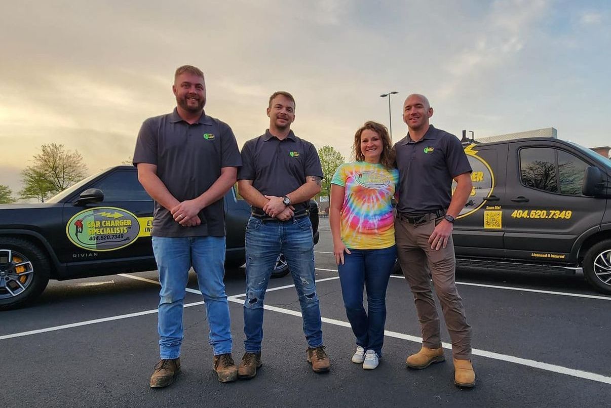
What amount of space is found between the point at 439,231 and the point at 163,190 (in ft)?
6.33

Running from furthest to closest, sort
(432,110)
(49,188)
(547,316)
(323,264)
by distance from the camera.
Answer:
(49,188) > (323,264) > (547,316) > (432,110)

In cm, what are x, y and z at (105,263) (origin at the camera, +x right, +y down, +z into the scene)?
(-253, 75, 491)

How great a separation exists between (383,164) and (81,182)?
4159 mm

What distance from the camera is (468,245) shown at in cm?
592

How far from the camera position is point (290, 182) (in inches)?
114

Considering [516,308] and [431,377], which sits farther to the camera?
[516,308]

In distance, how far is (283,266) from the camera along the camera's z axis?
6391mm

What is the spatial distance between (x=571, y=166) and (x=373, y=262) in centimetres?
406

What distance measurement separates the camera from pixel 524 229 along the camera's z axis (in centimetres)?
551

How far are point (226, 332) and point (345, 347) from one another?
1051 millimetres

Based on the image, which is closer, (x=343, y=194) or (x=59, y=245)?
(x=343, y=194)

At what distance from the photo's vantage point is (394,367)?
287cm

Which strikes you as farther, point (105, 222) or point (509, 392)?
point (105, 222)

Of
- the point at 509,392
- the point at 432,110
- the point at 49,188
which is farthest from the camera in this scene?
the point at 49,188

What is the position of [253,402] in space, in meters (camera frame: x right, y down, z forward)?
(-0.32, 1.22, 2.38)

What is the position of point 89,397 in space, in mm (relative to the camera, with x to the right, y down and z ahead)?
(-1363, 1225, 2447)

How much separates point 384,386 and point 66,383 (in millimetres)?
2159

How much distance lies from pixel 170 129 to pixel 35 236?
303 cm

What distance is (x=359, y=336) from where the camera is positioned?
2.95m

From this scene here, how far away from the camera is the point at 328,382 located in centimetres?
263

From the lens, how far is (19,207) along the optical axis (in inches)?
183

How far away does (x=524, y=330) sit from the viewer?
11.9 ft
